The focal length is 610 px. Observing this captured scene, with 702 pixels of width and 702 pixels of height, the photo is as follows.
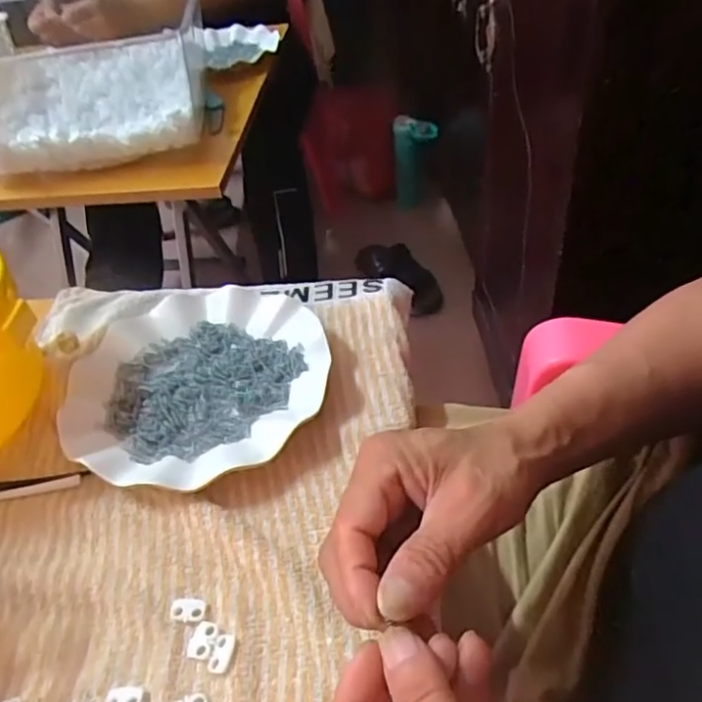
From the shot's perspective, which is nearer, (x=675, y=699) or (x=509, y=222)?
(x=675, y=699)

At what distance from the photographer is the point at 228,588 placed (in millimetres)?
338

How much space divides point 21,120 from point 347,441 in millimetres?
634

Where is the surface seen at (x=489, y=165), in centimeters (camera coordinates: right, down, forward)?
(28.6, -38.3, 127.0)

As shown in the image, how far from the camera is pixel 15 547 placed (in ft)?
1.196

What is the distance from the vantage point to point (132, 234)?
120.5cm

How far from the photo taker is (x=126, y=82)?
0.810m

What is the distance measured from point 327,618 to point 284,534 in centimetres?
5.9

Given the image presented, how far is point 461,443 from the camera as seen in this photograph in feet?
0.957

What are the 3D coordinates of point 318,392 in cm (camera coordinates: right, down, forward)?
(-2.2, 2.8, 41.1)

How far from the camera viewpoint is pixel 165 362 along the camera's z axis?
46.7 centimetres

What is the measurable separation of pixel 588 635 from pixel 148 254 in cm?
110.4

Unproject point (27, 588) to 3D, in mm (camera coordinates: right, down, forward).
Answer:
(-183, 134, 347)

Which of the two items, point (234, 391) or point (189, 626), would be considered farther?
point (234, 391)

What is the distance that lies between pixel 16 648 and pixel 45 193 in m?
0.552

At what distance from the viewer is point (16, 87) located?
0.805 m

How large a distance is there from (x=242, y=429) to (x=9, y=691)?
0.186 meters

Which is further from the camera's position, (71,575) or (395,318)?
(395,318)

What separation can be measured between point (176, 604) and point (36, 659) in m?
0.075

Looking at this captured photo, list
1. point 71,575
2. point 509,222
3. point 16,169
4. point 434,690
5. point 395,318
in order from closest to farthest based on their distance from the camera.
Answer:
1. point 434,690
2. point 71,575
3. point 395,318
4. point 16,169
5. point 509,222

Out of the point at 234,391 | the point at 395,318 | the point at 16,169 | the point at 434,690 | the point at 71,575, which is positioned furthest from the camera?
the point at 16,169

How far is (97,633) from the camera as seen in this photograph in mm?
330

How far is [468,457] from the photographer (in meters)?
0.283
